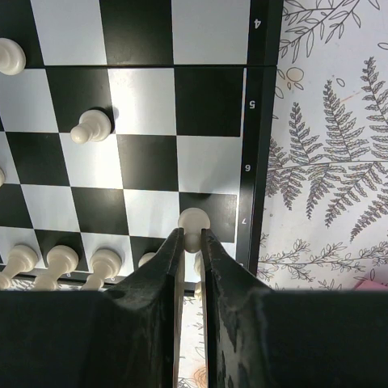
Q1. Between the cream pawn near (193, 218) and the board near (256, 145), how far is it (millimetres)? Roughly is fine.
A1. 47 mm.

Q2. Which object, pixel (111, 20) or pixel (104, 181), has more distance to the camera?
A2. Pixel (104, 181).

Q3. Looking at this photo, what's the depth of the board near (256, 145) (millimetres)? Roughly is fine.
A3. 156 mm.

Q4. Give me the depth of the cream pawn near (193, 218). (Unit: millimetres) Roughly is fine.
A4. 155 mm.

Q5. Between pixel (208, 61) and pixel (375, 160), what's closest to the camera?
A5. Pixel (208, 61).

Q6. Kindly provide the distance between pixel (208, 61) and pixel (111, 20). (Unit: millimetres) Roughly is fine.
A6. 46 mm.

